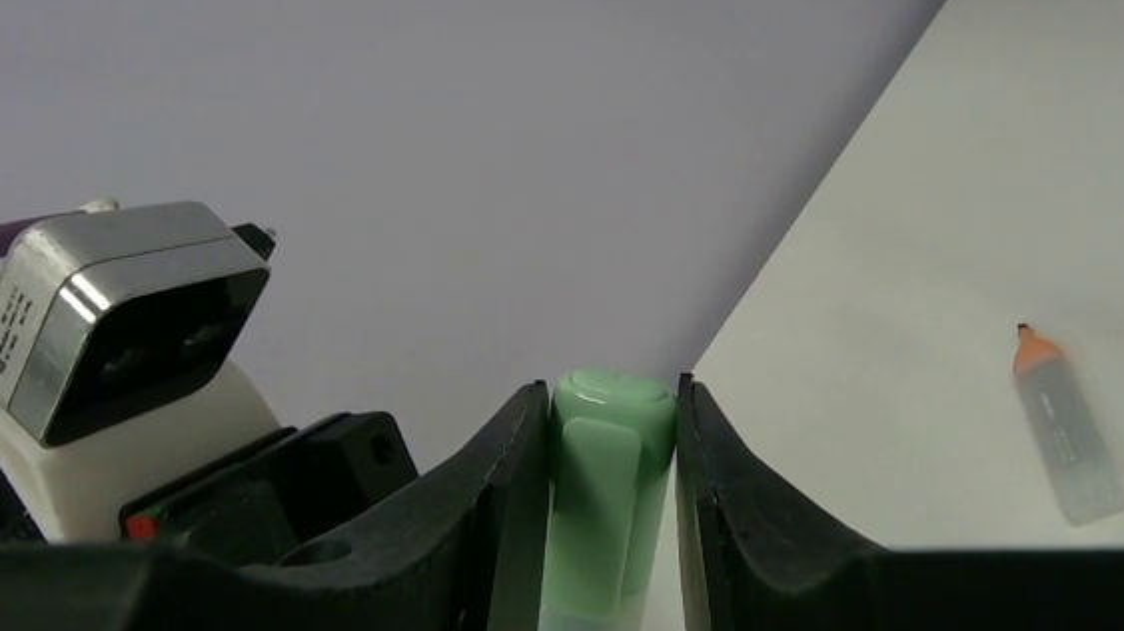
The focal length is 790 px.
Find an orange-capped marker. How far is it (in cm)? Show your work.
Position in the image: (1089, 492)
Opposite edges: (1034, 433), (1089, 410)
Size in pixels = √((1089 − 1034)² + (433 − 410)²) = 60 px
True size ≈ 2.4 cm
Distance from the camera = focal length × true size / size in pixels = 790 × 2.4 / 60 = 31.6 cm
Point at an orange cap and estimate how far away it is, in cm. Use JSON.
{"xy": [1035, 348], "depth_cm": 36.8}
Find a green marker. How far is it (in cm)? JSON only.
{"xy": [613, 418], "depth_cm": 13.4}
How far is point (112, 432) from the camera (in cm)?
16.6
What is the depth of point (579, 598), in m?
0.146
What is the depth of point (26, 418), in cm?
15.3
